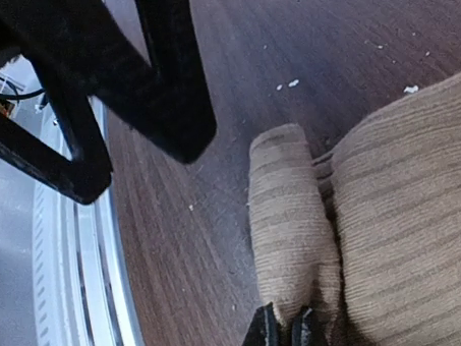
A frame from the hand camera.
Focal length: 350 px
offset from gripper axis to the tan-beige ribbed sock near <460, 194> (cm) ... 5 right; 4 up
